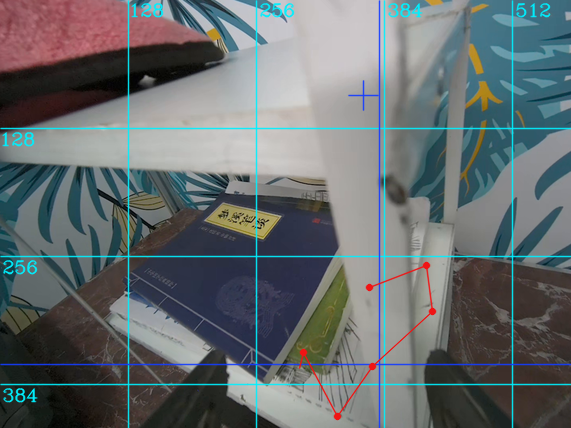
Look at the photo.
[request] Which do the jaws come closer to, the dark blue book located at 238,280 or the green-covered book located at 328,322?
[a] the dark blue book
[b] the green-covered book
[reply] b
